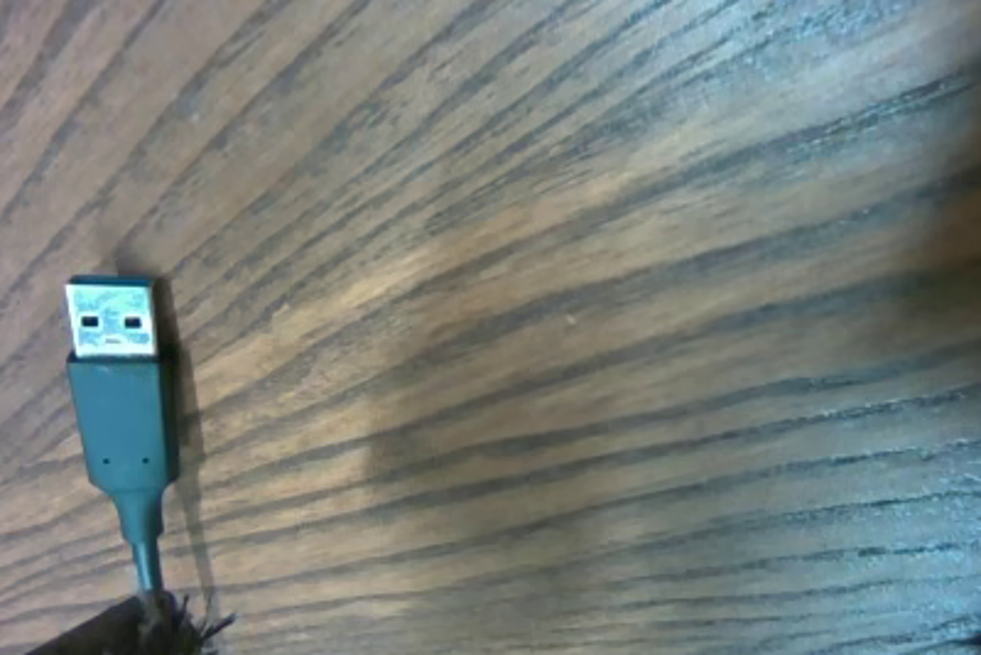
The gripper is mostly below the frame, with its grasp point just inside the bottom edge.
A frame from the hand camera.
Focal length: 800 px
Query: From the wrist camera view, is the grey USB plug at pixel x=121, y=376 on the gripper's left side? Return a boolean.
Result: true
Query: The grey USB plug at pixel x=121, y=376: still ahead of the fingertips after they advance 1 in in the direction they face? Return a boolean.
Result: true
